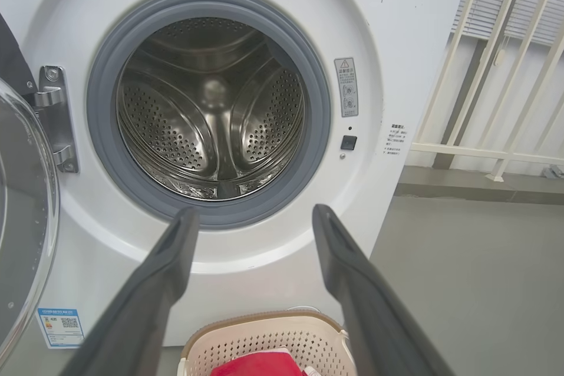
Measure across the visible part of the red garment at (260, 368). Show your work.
Actual size ≈ 14.9 cm
Edges: (214, 368), (299, 368)
Size in the image = 299 - 214 = 85 px
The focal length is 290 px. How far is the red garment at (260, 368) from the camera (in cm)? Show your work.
Distance = focal length * actual size / size in the image = 290 * 14.9 / 85 = 50.8 cm
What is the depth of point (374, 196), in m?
0.449
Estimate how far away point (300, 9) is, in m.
0.337
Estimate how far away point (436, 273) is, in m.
0.993
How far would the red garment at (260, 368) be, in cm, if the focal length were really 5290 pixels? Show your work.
Distance = focal length * actual size / size in the image = 5290 * 14.9 / 85 = 927.3 cm
